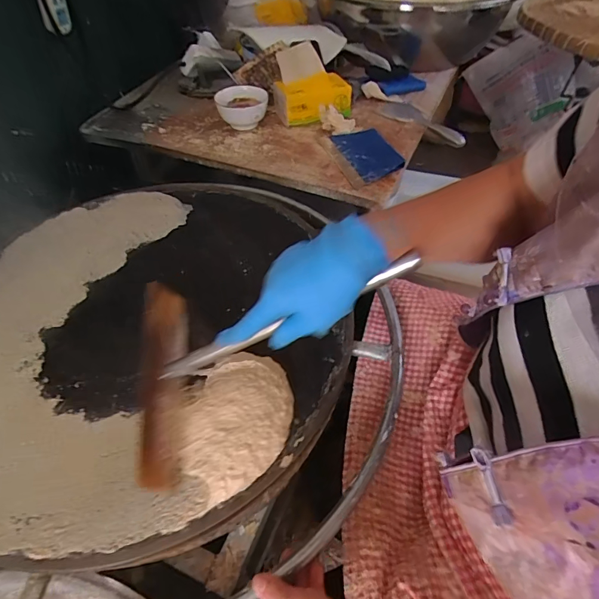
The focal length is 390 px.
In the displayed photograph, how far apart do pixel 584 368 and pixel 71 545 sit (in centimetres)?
44.4

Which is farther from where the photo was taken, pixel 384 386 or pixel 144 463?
pixel 384 386

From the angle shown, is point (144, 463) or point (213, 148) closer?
point (144, 463)

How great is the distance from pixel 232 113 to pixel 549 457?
863mm

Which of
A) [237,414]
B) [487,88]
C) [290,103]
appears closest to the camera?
[237,414]

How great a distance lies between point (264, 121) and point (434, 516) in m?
0.837

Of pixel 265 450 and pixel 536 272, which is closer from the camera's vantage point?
pixel 536 272

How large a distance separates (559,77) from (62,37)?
159.8cm

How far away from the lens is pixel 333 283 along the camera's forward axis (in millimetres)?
323

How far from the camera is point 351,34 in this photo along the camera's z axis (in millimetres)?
976

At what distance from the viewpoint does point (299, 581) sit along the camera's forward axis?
0.390 m

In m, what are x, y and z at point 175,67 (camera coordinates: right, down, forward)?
(-0.327, -0.614, 1.032)

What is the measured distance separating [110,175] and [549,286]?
128.8 cm

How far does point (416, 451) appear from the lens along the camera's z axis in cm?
53.6

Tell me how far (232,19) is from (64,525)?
4.397ft

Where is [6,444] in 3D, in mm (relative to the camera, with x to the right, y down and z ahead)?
(-321, 159, 428)

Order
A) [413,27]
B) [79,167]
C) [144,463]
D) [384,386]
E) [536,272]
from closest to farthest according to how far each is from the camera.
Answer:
[536,272] → [144,463] → [384,386] → [413,27] → [79,167]

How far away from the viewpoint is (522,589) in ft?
0.719

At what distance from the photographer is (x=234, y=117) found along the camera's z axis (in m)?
0.863

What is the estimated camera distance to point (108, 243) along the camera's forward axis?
0.626m

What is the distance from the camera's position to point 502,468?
22.2cm

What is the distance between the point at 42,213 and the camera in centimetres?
106.2

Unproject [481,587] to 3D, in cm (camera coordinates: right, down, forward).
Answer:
(17.5, 27.7, 37.6)
